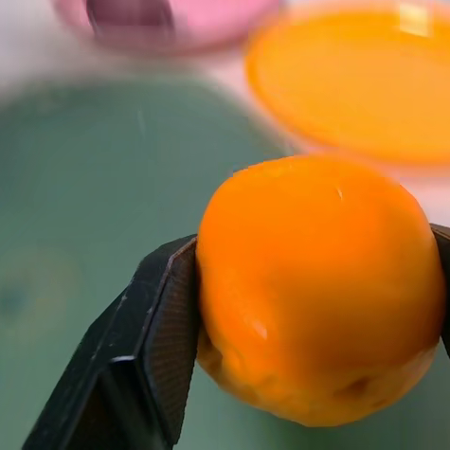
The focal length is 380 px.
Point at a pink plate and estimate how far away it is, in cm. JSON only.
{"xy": [144, 23], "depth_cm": 26.6}
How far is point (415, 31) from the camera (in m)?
0.306
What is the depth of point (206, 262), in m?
0.079
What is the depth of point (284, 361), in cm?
6.8
